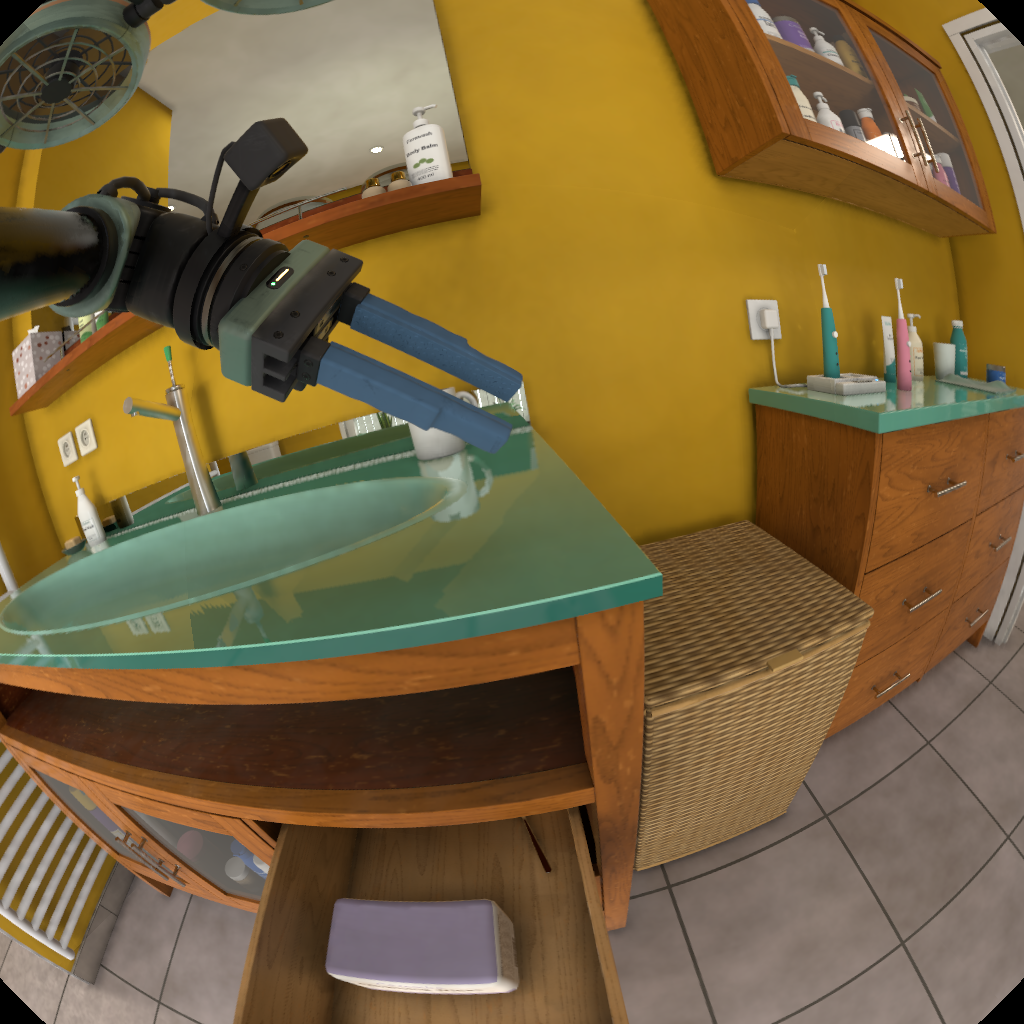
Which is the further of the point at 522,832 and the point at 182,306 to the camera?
the point at 522,832

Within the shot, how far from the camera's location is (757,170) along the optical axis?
51.5 centimetres

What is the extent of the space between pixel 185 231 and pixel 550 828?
658 mm

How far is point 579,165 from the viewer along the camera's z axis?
570 millimetres

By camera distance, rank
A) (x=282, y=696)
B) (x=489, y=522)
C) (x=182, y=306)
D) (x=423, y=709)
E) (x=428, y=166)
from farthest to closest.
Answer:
1. (x=428, y=166)
2. (x=423, y=709)
3. (x=489, y=522)
4. (x=282, y=696)
5. (x=182, y=306)

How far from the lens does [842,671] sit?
46.0 centimetres

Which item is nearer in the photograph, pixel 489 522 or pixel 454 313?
pixel 489 522

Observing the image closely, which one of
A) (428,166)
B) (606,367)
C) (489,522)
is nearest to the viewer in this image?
(489,522)

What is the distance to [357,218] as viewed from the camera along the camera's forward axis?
1.596 feet

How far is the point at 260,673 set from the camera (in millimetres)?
222

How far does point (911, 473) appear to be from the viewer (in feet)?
1.490

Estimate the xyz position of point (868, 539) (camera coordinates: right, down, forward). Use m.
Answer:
(0.556, 0.043, 0.484)

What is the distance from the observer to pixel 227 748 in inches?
13.91

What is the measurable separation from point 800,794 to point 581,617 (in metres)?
0.989

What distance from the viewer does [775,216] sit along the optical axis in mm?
607

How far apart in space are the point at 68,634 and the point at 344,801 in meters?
0.332

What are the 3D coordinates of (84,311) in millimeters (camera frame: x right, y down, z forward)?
(-197, -93, 103)

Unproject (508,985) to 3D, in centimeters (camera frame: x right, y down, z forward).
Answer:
(-0.3, 43.9, 20.5)

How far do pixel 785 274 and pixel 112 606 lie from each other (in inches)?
59.51

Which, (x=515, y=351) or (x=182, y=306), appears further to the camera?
(x=515, y=351)

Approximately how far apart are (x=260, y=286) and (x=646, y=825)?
817 millimetres

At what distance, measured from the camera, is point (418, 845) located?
0.423 metres

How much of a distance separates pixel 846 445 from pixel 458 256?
0.706 meters
